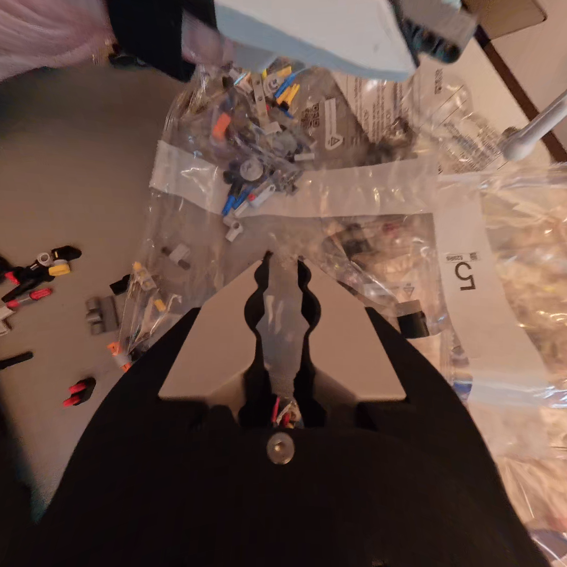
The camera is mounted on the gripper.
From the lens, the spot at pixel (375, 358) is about 74 mm away.
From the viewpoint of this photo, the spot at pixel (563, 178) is 166 mm away.
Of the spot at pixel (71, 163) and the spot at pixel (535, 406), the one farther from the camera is the spot at pixel (71, 163).
